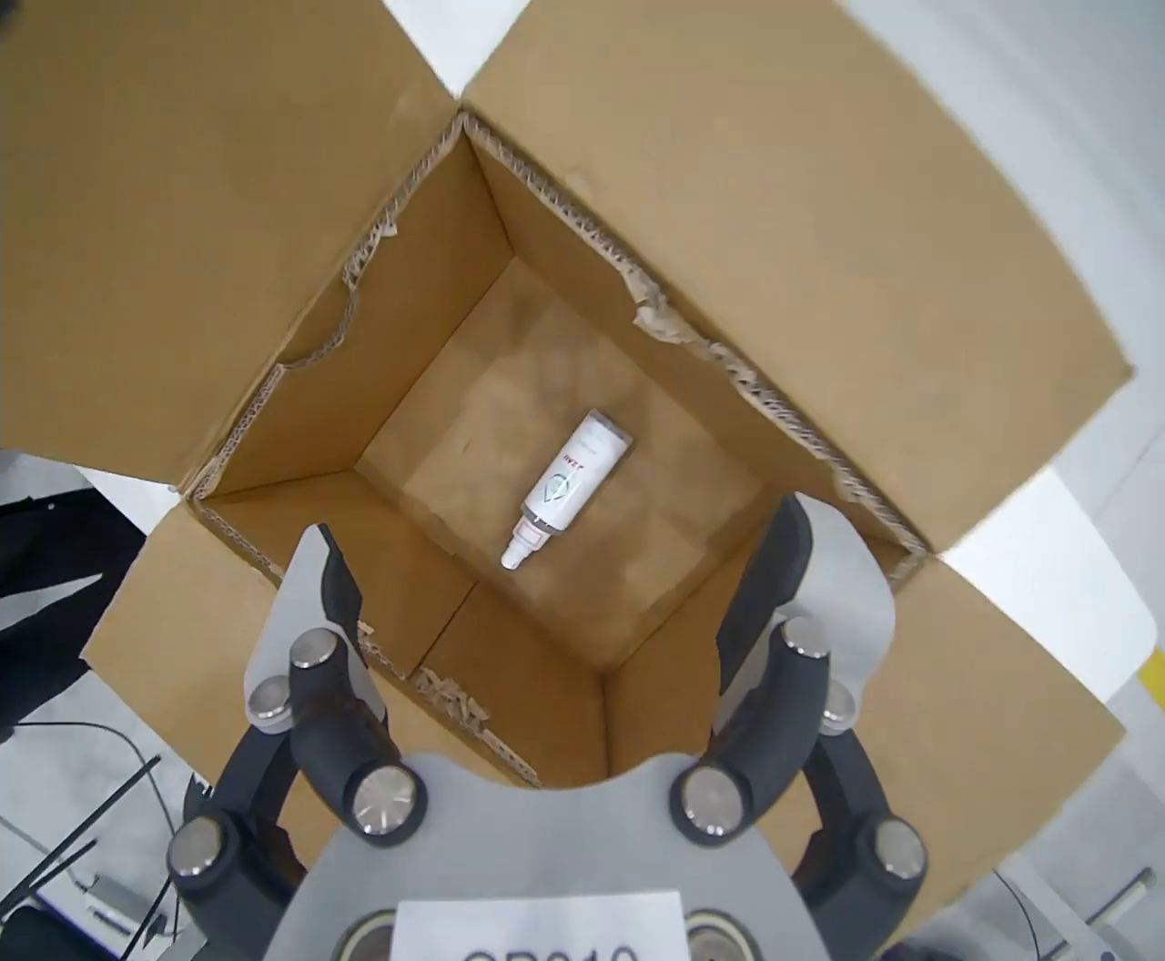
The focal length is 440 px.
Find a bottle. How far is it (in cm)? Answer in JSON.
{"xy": [596, 445], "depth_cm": 32.1}
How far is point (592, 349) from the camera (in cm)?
34.7
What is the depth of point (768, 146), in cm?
17.5
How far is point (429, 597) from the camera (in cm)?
30.4
